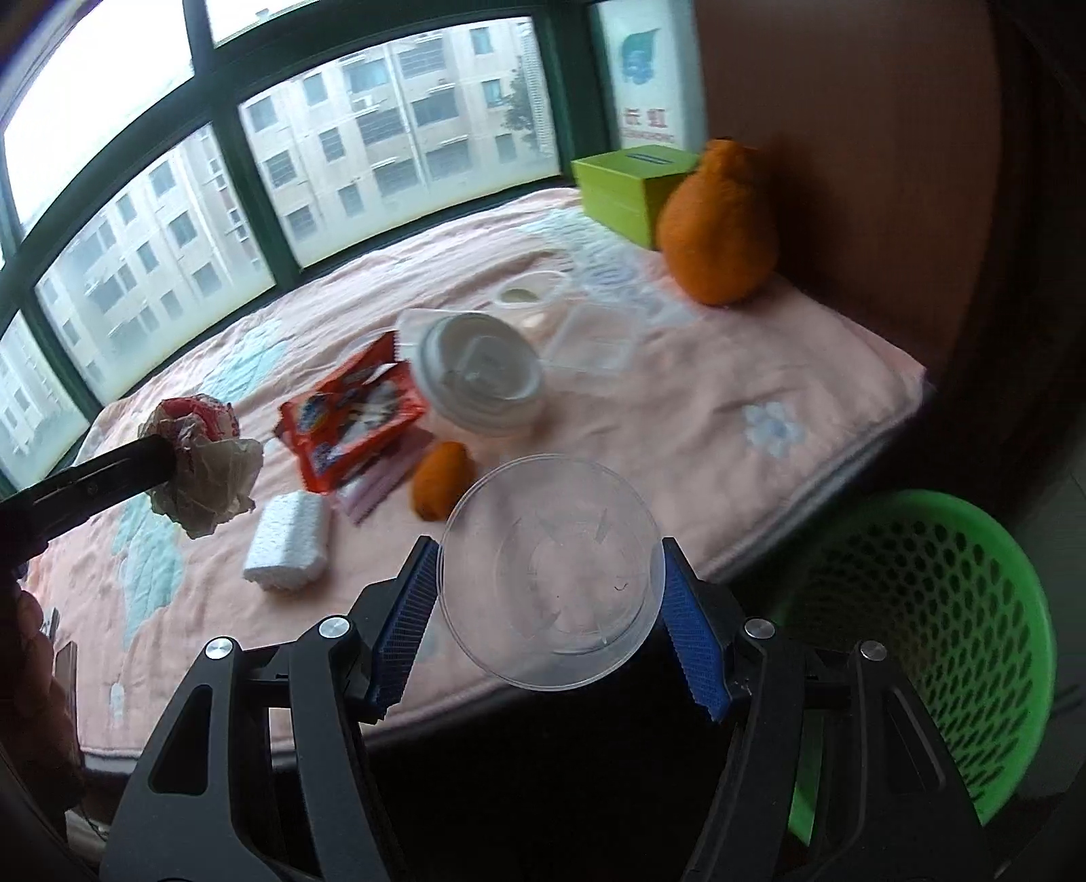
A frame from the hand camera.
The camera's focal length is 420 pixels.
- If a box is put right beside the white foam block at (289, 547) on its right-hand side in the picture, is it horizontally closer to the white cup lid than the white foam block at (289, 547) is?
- Yes.
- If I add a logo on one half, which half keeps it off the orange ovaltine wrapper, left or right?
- Right.
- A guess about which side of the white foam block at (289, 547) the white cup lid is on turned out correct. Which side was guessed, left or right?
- Right.
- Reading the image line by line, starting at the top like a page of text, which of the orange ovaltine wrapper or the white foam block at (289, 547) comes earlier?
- The orange ovaltine wrapper.
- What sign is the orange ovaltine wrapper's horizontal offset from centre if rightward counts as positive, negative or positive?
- Negative.
